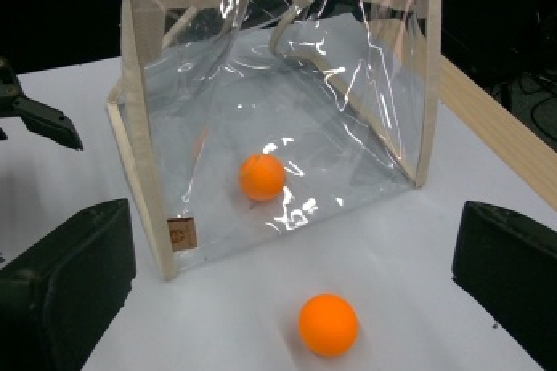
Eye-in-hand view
Q: gripper aperture needed for the orange ball at x=328, y=318 in cm? Number only.
A: 3.8
Q: Depth to the orange ball at x=328, y=318, please. (Unit: cm) Number only.
A: 22.4
Q: Is the brown label nearer the camera than the bag, or is it the reverse?
A: brown label
